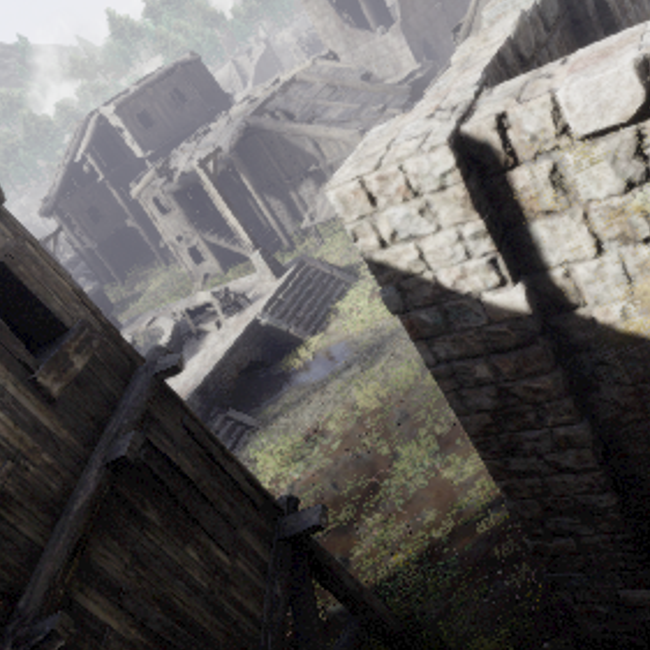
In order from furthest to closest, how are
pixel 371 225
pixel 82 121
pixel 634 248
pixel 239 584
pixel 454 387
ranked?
pixel 82 121 → pixel 239 584 → pixel 454 387 → pixel 371 225 → pixel 634 248

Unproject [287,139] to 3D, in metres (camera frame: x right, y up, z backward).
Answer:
(-1.39, 8.07, -36.03)

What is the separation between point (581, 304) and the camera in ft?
21.6

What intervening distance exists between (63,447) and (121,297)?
1643 inches

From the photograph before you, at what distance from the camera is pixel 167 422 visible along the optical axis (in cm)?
895

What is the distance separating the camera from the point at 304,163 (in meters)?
36.3

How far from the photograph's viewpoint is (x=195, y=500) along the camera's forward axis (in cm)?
859

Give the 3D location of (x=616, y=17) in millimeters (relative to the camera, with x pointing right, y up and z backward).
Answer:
(3808, 3879, -9900)

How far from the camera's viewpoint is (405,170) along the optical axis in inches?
248

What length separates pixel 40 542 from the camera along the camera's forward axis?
20.7ft

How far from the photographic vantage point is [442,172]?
20.2ft

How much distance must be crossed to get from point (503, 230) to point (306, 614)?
18.9ft

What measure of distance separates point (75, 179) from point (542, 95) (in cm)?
5165

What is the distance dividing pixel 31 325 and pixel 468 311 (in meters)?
4.53

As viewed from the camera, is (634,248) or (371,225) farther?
(371,225)

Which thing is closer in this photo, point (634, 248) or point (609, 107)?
point (609, 107)

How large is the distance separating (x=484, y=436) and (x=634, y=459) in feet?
5.25

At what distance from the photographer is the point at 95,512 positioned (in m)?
6.91

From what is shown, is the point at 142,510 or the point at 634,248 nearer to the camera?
the point at 634,248

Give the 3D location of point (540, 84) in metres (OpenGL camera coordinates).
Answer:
(1.72, 1.84, -6.01)

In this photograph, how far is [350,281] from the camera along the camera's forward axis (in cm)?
2843

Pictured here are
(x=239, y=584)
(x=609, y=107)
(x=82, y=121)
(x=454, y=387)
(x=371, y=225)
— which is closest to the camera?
(x=609, y=107)

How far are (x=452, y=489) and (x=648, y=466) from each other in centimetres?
878
